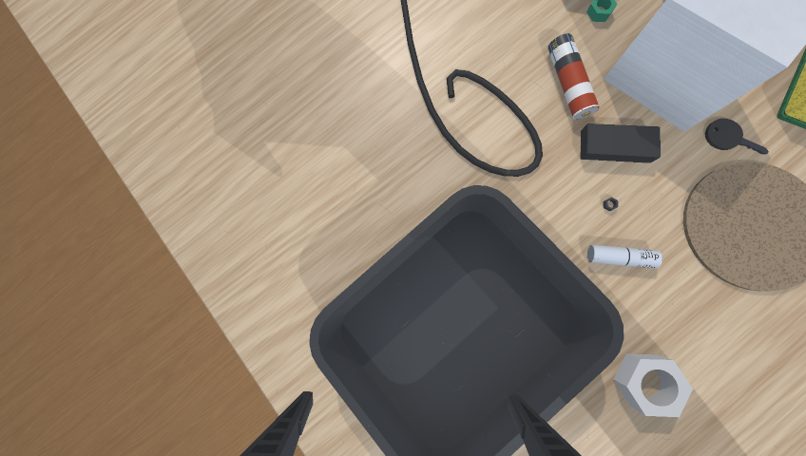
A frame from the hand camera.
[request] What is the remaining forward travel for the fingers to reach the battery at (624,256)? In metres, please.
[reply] The battery at (624,256): 0.137 metres.
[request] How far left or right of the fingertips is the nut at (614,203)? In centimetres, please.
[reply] 17.2 centimetres right, roughly.
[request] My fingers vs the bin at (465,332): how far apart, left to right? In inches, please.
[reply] Probably 1.9 inches right.
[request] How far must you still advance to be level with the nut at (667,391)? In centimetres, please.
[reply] About 10.8 centimetres along the axis.
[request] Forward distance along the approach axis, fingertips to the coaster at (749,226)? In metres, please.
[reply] Still 0.145 metres.
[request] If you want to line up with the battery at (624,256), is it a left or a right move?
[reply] Right, judging by the image.
